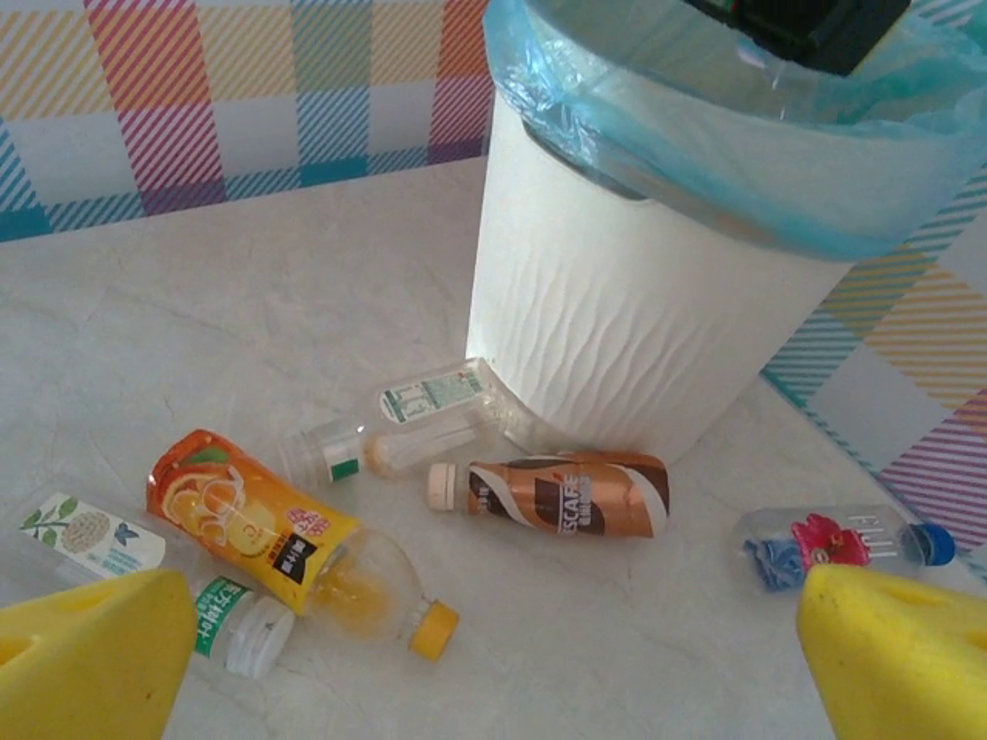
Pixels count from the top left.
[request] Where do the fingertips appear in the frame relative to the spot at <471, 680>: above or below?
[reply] Above
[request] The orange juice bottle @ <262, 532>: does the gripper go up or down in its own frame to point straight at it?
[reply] Down
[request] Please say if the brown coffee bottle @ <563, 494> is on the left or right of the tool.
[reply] Right
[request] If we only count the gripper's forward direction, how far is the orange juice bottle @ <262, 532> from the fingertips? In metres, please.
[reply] 0.201 metres
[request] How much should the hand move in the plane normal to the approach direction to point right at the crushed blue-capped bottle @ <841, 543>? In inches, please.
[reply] Right: 9.4 inches / down: 8.3 inches
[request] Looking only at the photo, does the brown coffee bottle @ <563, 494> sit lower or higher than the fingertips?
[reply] Higher
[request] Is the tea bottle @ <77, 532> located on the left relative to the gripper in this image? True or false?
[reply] True
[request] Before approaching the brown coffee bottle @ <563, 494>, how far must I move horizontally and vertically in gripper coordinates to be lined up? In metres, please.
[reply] Right: 0.049 metres / down: 0.179 metres
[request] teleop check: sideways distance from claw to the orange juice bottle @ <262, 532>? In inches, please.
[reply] Left: 5.1 inches
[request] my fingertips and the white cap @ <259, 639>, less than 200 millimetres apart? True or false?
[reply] False
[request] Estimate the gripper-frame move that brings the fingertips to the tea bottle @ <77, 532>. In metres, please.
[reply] Left: 0.223 metres / down: 0.148 metres / forward: 0.183 metres
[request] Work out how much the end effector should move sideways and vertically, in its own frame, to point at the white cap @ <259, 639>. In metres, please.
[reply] Left: 0.122 metres / down: 0.194 metres
